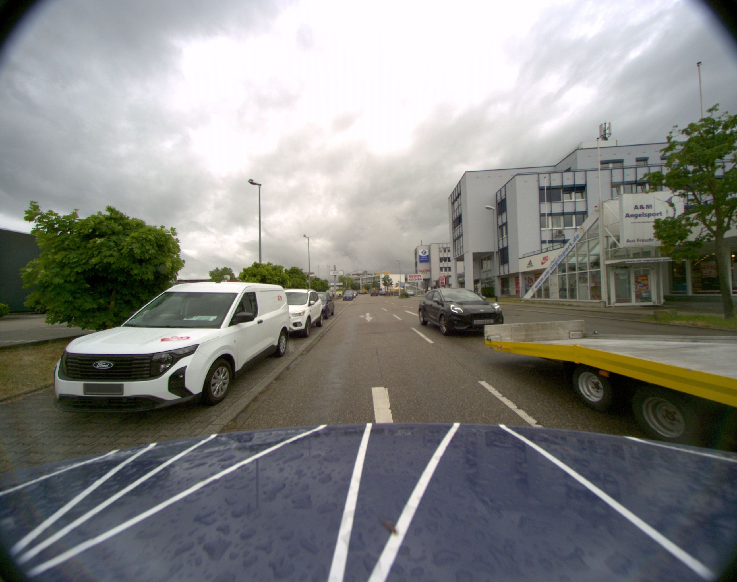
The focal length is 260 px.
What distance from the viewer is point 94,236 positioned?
5.02m

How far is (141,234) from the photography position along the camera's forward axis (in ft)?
18.5

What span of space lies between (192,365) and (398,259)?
2323 inches

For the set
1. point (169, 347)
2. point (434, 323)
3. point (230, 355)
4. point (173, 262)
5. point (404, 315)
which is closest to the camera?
point (169, 347)

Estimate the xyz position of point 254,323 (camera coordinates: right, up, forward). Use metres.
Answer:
(-2.21, -0.56, 4.95)

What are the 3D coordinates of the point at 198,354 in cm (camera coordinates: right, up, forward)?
(-221, -78, 334)

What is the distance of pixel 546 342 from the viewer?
17.7 feet

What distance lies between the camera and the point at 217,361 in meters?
3.58

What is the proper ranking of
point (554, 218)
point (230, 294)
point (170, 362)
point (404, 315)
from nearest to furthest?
point (170, 362) < point (230, 294) < point (404, 315) < point (554, 218)

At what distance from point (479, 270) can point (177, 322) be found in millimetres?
42116

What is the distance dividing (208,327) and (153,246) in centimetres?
320

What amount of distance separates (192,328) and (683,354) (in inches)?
290

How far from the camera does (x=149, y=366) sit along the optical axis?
294 cm

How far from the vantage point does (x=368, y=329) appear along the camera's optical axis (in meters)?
11.0

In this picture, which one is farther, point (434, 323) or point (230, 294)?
point (434, 323)

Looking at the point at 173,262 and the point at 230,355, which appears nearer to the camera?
the point at 230,355

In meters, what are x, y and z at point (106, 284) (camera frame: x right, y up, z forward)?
(-5.49, 0.19, 5.40)

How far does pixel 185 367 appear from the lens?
324 centimetres

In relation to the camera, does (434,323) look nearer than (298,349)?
No

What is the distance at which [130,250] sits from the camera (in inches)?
208

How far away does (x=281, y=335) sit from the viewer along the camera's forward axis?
6526 millimetres

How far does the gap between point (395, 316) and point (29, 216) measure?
44.9 ft

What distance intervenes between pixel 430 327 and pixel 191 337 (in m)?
8.63
